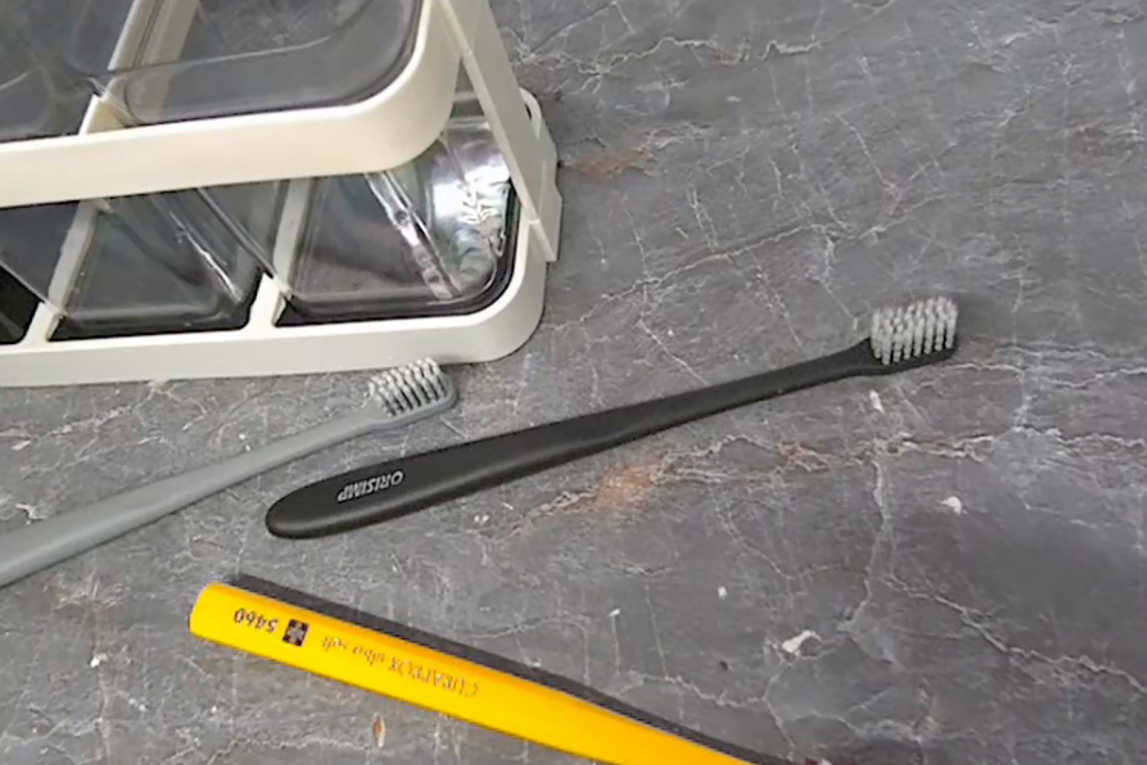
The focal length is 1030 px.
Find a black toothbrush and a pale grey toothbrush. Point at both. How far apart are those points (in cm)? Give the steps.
Black toothbrush: pixel (912, 335), depth ≈ 25.3 cm
Pale grey toothbrush: pixel (412, 393), depth ≈ 28.3 cm
Difference across the image ≈ 12.7 cm
Depth difference = 28.3 − 25.3 = 3.0 cm
Distance = √(difference across the image² + depth difference²) = √(12.7² + 3.0²) = 13.0 cm
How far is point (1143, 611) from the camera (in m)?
0.22
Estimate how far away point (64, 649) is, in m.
0.28
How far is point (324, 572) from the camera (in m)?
0.28
